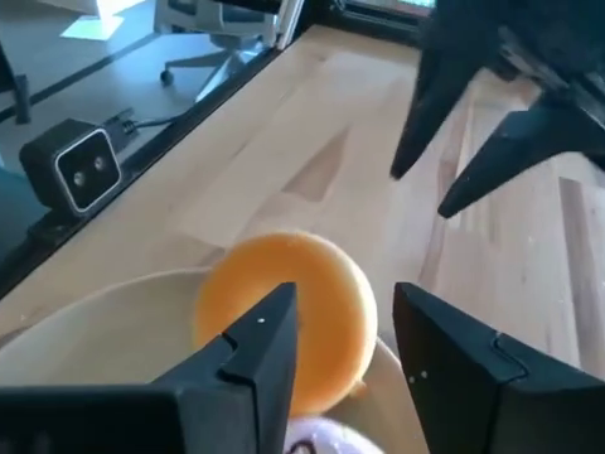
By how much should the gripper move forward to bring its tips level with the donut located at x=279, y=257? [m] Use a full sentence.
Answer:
The donut located at x=279, y=257 lies ahead of the gripper tips, along the gripper axis, by 0.068 meters.
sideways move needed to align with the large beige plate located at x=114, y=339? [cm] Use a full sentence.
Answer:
Lining my fingers up with the large beige plate located at x=114, y=339 takes a sideways move of 10.6 centimeters to the left.
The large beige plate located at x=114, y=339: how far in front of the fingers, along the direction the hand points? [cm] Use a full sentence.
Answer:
For the fingertips to be even with the large beige plate located at x=114, y=339, the arm must advance 6.5 centimeters.
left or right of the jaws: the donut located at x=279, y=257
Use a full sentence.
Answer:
Measured against the claw, the donut located at x=279, y=257 lies left.
